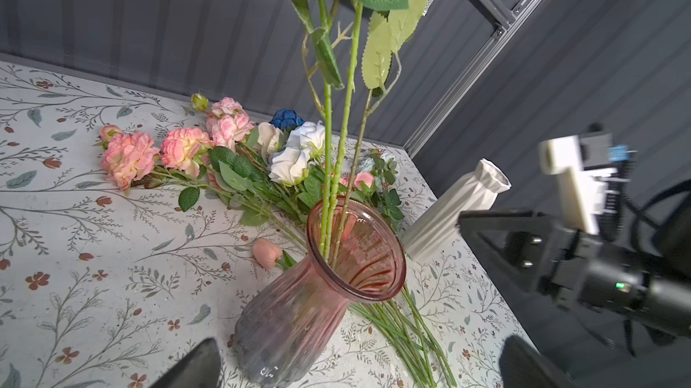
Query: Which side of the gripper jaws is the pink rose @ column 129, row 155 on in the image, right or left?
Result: Left
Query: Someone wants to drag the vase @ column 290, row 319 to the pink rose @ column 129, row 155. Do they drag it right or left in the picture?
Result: Left
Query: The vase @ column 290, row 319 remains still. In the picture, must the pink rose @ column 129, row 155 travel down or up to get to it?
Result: Down
